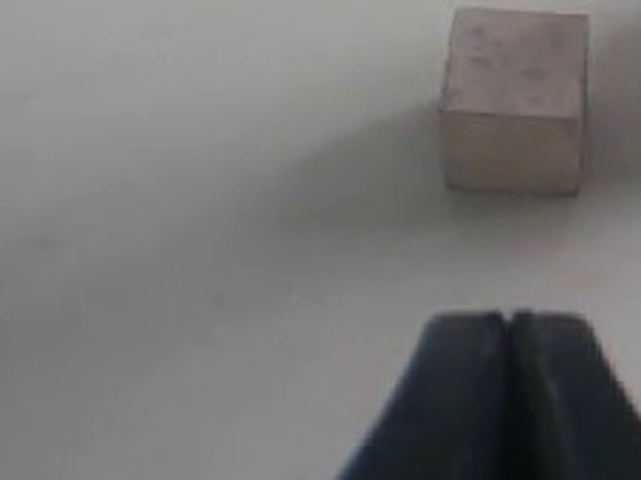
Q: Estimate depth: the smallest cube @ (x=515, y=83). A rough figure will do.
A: 0.39 meters
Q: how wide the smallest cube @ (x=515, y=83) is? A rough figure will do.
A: 0.04 meters
